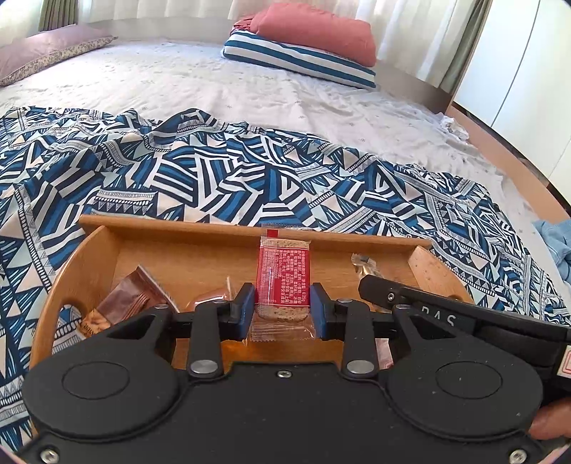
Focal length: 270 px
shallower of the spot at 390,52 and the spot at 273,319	the spot at 273,319
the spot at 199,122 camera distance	37.9 centimetres
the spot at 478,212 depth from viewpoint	47.3 centimetres
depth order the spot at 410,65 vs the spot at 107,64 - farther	the spot at 410,65
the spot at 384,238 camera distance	27.5 centimetres
